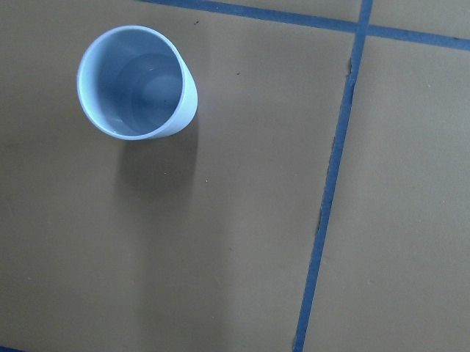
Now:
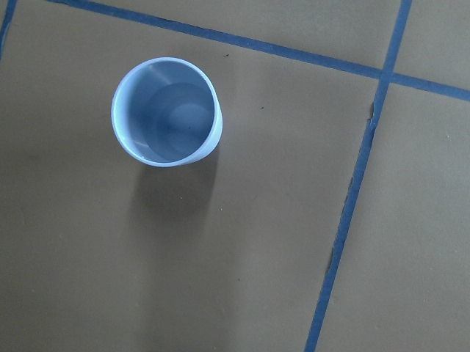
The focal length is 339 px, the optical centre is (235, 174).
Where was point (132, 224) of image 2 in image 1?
[119, 203]
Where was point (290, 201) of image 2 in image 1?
[274, 166]
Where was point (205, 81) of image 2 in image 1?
[171, 48]
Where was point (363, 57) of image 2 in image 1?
[337, 11]
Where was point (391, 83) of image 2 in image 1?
[367, 36]
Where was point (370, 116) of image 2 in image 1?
[348, 73]
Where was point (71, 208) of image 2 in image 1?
[56, 194]
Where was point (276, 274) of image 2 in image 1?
[267, 240]
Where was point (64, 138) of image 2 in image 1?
[40, 124]
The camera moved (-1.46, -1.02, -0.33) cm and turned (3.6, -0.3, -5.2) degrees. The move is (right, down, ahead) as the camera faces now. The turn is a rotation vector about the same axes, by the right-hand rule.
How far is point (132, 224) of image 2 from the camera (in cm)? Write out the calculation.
Same point in image 1: (119, 203)
Lens distortion: small
Corrected for the turn = (119, 203) rotated by (-3.6, 0.3, 5.2) degrees = (117, 214)
Parallax in x = 117 − 132 = -15 px
Pixels from centre = 117 − 235 = -118 px
Depth = (focal length × move right − pixels from centre × move ahead) ÷ parallax = (339 × (-1.46) − (-118) × (-0.33)) ÷ (-15) = (-494.94 − 38.94) ÷ (-15) = -533.88 ÷ (-15) = 35.6 cm
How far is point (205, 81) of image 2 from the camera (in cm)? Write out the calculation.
Same point in image 1: (171, 48)
Lens distortion: small
Corrected for the turn = (171, 48) rotated by (-3.6, 0.3, 5.2) degrees = (185, 67)
Parallax in x = 185 − 205 = -20 px
Pixels from centre = 185 − 235 = -50 px
Depth = (focal length × move right − pixels from centre × move ahead) ÷ parallax = (339 × (-1.46) − (-50) × (-0.33)) ÷ (-20) = (-494.94 − 16.5) ÷ (-20) = -511.44 ÷ (-20) = 25.6 cm
